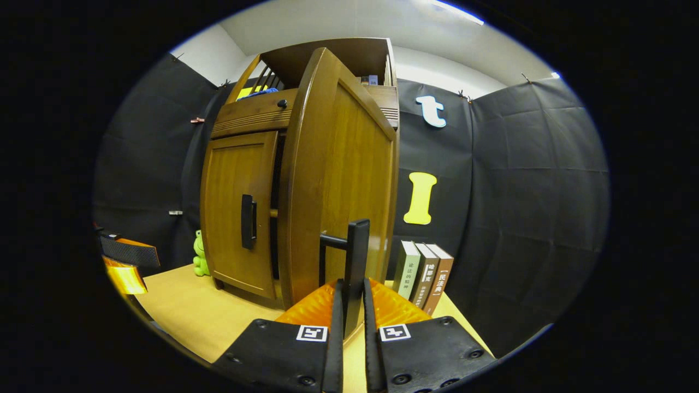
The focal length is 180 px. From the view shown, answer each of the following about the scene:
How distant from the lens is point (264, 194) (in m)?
0.395

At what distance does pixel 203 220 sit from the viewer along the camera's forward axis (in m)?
0.408

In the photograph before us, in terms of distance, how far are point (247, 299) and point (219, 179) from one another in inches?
18.97

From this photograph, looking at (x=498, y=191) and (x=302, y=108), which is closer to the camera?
(x=302, y=108)

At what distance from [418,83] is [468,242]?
48.59 inches

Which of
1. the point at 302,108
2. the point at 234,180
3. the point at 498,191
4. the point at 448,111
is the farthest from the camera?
the point at 448,111

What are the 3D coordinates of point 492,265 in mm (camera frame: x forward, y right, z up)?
(642, 752, -387)

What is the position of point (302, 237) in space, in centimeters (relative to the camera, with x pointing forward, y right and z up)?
(12.0, -3.4, -3.0)

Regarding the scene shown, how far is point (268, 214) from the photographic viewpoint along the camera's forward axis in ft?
1.306

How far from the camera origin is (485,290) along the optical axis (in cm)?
62.5

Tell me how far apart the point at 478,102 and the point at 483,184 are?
0.666 meters

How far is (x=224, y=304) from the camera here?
0.389 metres

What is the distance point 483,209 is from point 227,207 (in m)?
1.155

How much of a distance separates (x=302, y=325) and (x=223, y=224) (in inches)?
19.23

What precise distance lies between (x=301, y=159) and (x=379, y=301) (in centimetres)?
12.1

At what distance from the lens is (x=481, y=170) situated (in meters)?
0.803

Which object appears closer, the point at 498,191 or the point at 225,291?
the point at 225,291

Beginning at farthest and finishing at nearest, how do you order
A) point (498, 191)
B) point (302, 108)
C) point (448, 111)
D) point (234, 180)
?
point (448, 111) > point (498, 191) > point (234, 180) > point (302, 108)

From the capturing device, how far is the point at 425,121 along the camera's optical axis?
0.880 m

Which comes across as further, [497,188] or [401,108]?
[401,108]

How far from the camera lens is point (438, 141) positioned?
34.76 inches

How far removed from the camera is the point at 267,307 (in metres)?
0.445

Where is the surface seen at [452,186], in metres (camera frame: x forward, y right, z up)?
(0.896, 0.591, 0.090)
